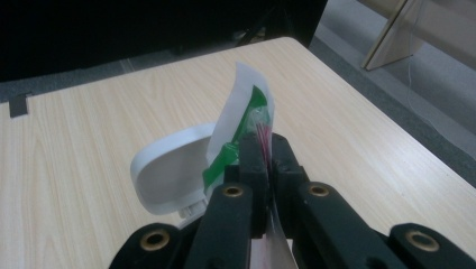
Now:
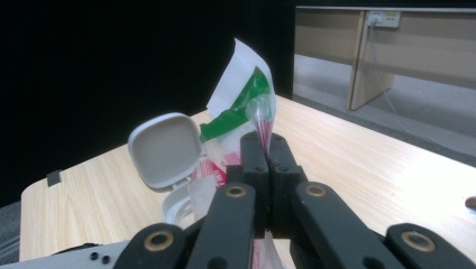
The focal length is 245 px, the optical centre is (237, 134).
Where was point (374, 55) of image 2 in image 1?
[419, 14]
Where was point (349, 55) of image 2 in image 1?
[391, 5]
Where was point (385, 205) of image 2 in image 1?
hidden
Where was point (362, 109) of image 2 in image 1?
[376, 71]
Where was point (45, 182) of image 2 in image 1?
[6, 108]
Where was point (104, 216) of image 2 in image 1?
[84, 182]
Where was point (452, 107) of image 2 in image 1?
[466, 94]
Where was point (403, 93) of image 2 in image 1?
[424, 65]
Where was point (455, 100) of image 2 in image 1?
[471, 87]
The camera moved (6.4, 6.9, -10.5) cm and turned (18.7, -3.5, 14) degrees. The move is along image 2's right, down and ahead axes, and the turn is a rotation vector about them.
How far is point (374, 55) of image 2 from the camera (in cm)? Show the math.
In image 1: (419, 14)
Lens distortion: small
Without the rotation = (419, 14) rotated by (-18.7, 3.5, -14) degrees = (396, 61)
Shift in x = 396 − 374 = 22 px
Pixels from centre = 396 − 237 = 159 px
Depth = (focal length × move right − pixels from centre × move ahead) / shift = (245 × 6.4 − 159 × (-10.5)) / 22 = (1568 − (-1669.5)) / 22 = 3237.5 / 22 = 147.2 cm
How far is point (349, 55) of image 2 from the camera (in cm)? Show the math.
In image 1: (391, 5)
Lens distortion: small
Without the rotation = (391, 5) rotated by (-18.7, 3.5, -14) degrees = (367, 61)
Shift in x = 367 − 349 = 18 px
Pixels from centre = 367 − 237 = 130 px
Depth = (focal length × move right − pixels from centre × move ahead) / shift = (245 × 6.4 − 130 × (-10.5)) / 18 = (1568 − (-1365)) / 18 = 2933 / 18 = 162.9 cm
